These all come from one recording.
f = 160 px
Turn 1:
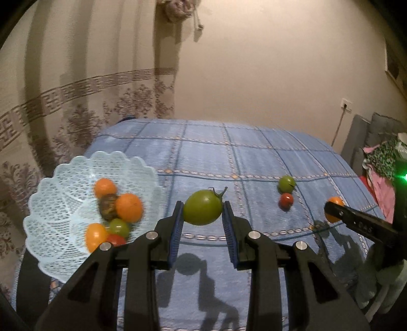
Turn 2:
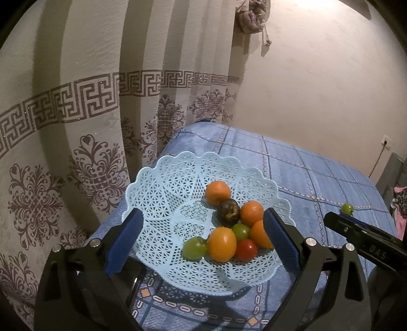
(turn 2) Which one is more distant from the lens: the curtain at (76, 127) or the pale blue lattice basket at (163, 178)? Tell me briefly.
the pale blue lattice basket
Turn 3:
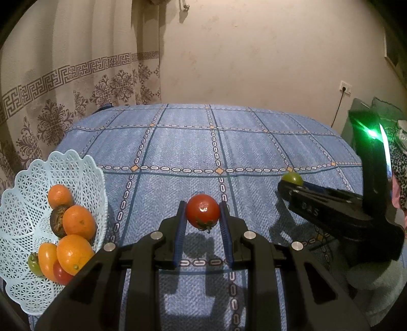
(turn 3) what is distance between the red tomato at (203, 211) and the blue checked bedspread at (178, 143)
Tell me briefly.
Roughly 18.4 cm in a straight line.
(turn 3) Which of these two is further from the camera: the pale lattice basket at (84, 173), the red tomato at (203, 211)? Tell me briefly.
The pale lattice basket is the more distant one.
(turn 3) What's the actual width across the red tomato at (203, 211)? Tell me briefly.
Around 2.6 cm, I'd say.
